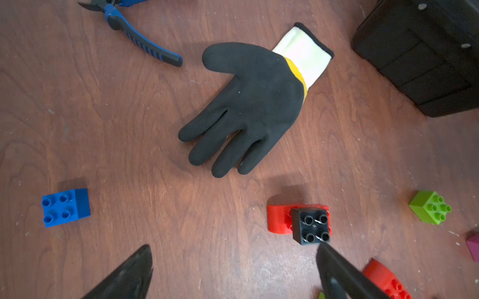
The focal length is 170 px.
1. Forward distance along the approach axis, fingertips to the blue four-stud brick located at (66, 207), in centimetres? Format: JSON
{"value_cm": 7.4}
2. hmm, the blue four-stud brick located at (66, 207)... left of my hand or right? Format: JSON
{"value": "left"}
